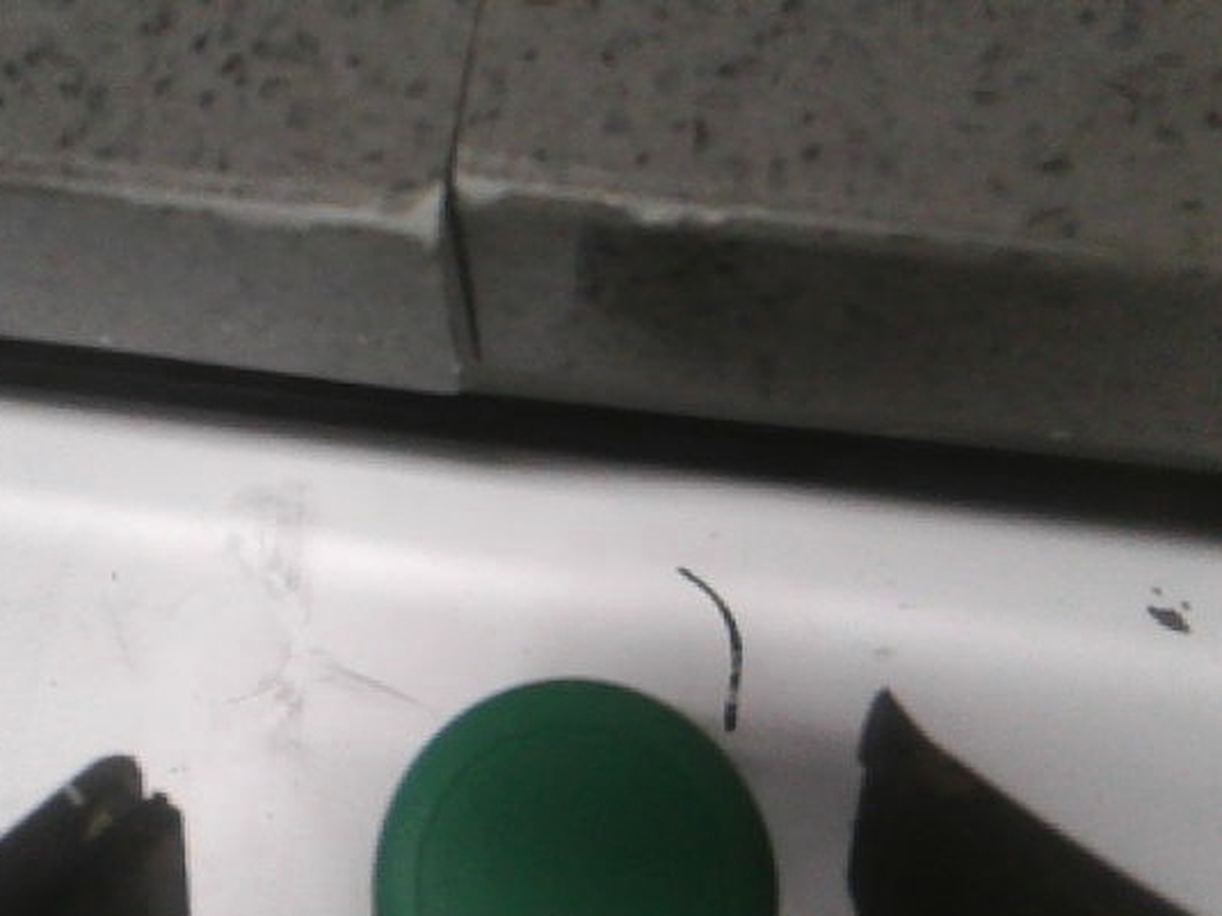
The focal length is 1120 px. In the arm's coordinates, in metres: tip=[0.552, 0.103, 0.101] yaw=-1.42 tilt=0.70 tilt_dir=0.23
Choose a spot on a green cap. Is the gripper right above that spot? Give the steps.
Green cap: at (574, 889)
Spot straight below the gripper: (517, 830)
Gap right in the image: about 0.006 m
Gap up in the image: about -0.006 m
Image right, in the arm's axes = (cos(yaw), sin(yaw)) = (cos(-1.42), sin(-1.42)) = (0.150, -0.989)
Image up, in the arm's axes = (-sin(yaw), cos(yaw)) = (0.989, 0.150)
Move = gap right * image right + gap up * image up = 0.006 * (0.150, -0.989) + (-0.006) * (0.989, 0.150) = (-0.005, -0.007) m
Goal = tip + move = (0.552, 0.103) + (-0.005, -0.007) = (0.547, 0.096) m
Length of the move = sqrt((-0.005)^2 + (-0.007)^2) = 0.009 m
Lined up (within 0.02 m)? 0.009 < 0.02, so yes
